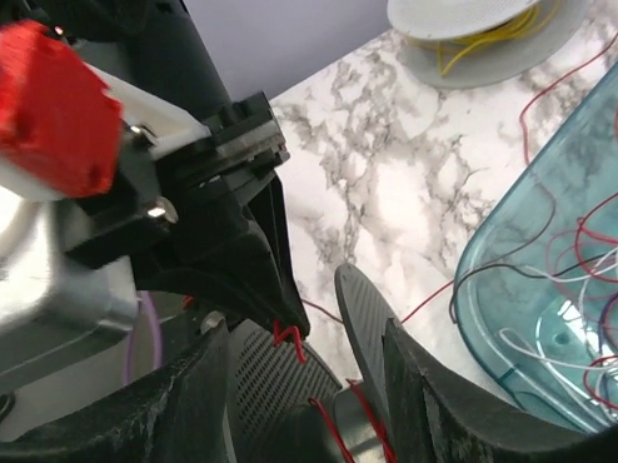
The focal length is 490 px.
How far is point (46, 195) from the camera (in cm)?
7.5
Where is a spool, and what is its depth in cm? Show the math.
Position in the image: (438, 6)
Opposite edges: (395, 29), (577, 29)
Apparent size = 577 − 395 = 182 px
Physical size ≈ 18.3 cm
Distance = focal length × physical size / apparent size = 490 × 18.3 / 182 = 49.3 cm
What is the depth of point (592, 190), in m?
0.395
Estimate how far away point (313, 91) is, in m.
0.657
